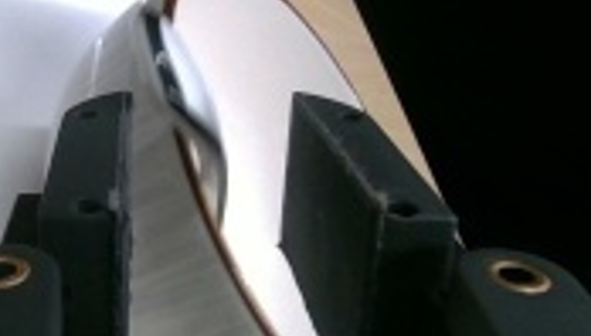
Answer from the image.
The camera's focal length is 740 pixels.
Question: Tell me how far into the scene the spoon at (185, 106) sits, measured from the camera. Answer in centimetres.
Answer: 12.2

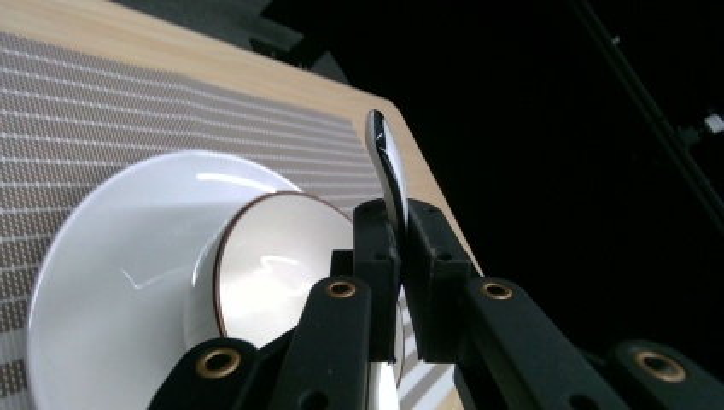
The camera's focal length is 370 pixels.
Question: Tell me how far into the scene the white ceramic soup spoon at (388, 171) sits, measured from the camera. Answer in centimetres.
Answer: 9.8

